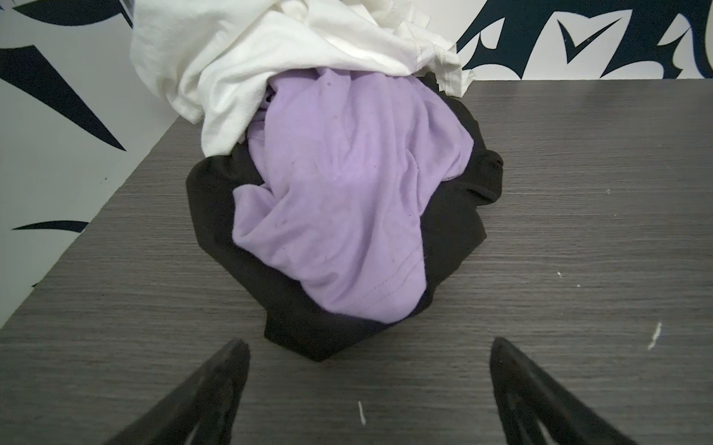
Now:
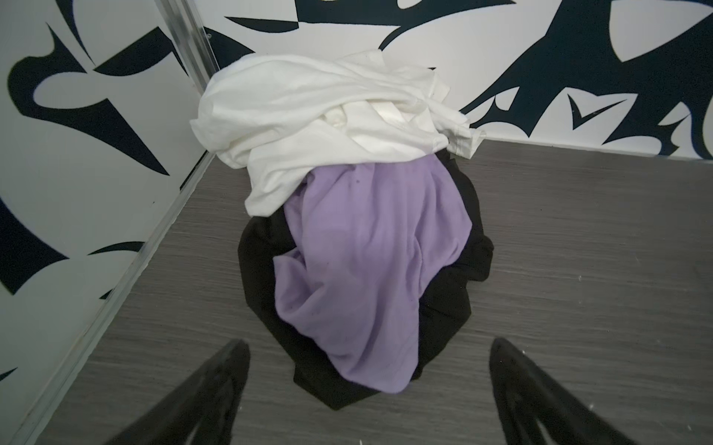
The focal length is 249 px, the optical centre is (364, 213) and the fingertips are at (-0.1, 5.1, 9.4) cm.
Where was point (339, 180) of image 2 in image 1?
[307, 89]
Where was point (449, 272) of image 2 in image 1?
[453, 187]
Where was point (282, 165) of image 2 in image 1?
[233, 71]
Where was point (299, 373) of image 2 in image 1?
[271, 324]
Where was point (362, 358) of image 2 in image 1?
[350, 285]
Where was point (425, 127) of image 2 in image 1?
[404, 36]
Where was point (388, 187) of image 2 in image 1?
[369, 94]
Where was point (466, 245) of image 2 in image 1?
[470, 163]
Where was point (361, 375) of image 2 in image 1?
[349, 302]
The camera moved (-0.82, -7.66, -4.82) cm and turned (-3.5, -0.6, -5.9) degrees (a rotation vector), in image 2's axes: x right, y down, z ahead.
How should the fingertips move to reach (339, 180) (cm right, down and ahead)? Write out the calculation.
Same point in image 1: (307, 89)
Lens distortion: small
Corrected for the turn = (307, 89) rotated by (3.5, 0.6, 5.9) degrees = (322, 64)
Parallax in y = 64 − 180 = -116 px
Pixels from centre = 64 − 213 = -149 px
Depth = (focal length × move down − pixels from centre × move ahead) ÷ parallax = (249 × (-7.66) − (-149) × (-4.82)) ÷ (-116) = (-1907.34 − 718.18) ÷ (-116) = -2625.52 ÷ (-116) = 22.6 cm
Right of the camera ≈ -2.3 cm
Down from the camera ≈ -2.8 cm
Offset = (right, down, depth) − fingertips = (-2.3, -2.8, 22.6) − (-0.1, 5.1, 9.4) = (-2.2, -7.9, 13.2) cm
Between the fingers? no
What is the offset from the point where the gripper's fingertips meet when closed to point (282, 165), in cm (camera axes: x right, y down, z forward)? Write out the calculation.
Same point in image 1: (233, 71)
Lens distortion: small
Corrected for the turn = (233, 71) rotated by (3.5, 0.6, 5.9) degrees = (248, 38)
Parallax in y = 38 − 165 = -127 px
Pixels from centre = 38 − 213 = -175 px
Depth = (focal length × move down − pixels from centre × move ahead) ÷ parallax = (249 × (-7.66) − (-175) × (-4.82)) ÷ (-127) = (-1907.34 − 843.5) ÷ (-127) = -2750.84 ÷ (-127) = 21.7 cm
Right of the camera ≈ -7.2 cm
Down from the camera ≈ -3.9 cm
Offset = (right, down, depth) − fingertips = (-7.2, -3.9, 21.7) − (-0.1, 5.1, 9.4) = (-7.1, -9.0, 12.3) cm
Between the fingers? no
